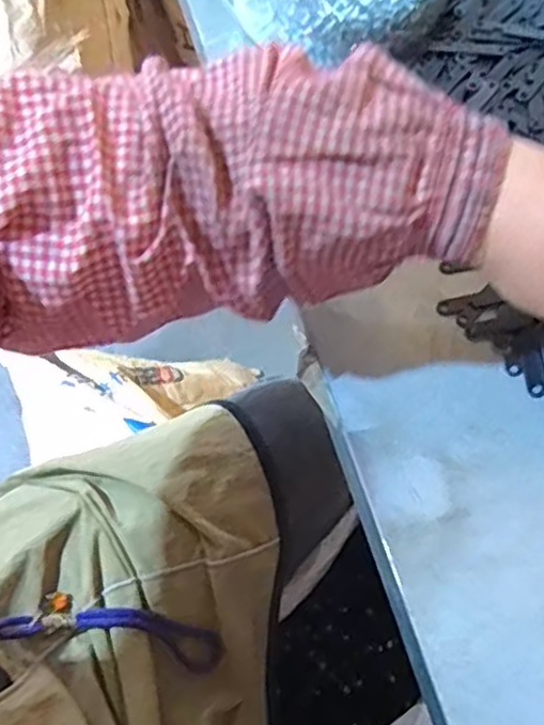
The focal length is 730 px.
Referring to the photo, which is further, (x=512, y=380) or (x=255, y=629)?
(x=255, y=629)

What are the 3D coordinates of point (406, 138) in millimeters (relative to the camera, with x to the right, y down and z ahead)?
(49, -82, 270)

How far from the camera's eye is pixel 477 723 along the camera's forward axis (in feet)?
0.955

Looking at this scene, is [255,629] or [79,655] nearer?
[79,655]

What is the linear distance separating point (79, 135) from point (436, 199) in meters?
0.134

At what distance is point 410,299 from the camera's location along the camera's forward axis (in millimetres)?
389

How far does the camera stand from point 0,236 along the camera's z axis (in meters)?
0.278

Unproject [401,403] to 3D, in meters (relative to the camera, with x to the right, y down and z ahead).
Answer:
(0.065, 0.021, 0.362)

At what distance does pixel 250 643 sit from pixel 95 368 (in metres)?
0.596

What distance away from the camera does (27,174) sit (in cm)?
26.9

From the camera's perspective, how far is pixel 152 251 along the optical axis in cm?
28.1

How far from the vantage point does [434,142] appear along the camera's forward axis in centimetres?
27.4

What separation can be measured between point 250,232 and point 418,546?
0.161m

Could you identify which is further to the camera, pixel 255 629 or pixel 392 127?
pixel 255 629

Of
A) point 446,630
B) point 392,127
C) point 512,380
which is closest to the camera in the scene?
point 392,127

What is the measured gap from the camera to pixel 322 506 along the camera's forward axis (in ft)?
1.830

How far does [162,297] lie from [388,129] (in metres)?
0.110

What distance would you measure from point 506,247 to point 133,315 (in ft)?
0.499

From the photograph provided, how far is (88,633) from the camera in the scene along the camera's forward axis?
46.9 cm

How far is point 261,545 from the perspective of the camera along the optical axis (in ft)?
1.678

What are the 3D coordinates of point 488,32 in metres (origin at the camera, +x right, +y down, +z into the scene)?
(0.136, -0.205, 0.462)

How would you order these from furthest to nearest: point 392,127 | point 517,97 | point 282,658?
1. point 282,658
2. point 517,97
3. point 392,127

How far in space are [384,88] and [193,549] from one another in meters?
0.339
